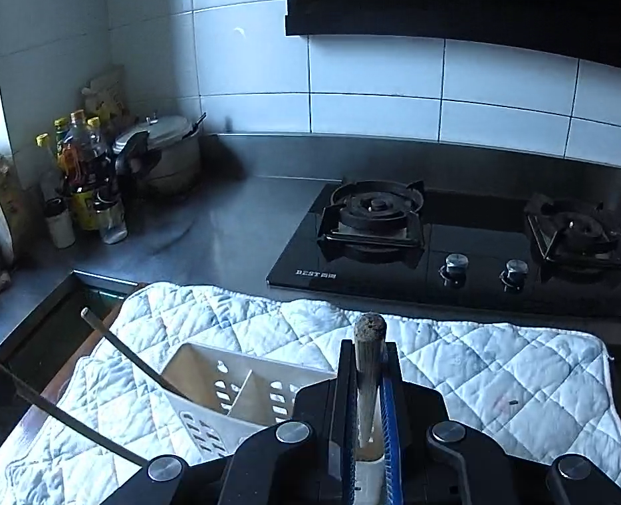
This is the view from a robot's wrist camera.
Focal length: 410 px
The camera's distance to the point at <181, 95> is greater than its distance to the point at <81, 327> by 281 millimetres.
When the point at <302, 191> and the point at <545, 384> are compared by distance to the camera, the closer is the point at <545, 384>.
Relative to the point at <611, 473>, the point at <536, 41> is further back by 386 millimetres.
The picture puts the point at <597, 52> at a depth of 649 millimetres.
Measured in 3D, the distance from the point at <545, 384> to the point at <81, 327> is 890 millimetres.
